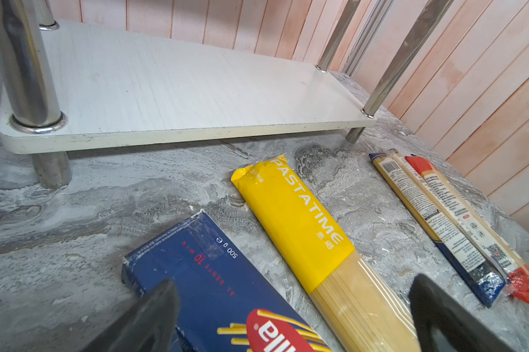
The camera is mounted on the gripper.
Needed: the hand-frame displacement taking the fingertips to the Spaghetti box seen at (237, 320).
4 cm to the left, 9 cm down and 4 cm forward.
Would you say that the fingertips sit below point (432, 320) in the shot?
No.
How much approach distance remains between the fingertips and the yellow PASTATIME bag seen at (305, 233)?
Roughly 14 cm ahead of the tips.
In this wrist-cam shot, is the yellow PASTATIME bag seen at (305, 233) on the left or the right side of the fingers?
Right.
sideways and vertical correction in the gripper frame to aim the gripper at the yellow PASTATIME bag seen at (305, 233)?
Move 2 cm to the right and 10 cm down.
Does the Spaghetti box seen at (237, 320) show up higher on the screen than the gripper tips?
No.
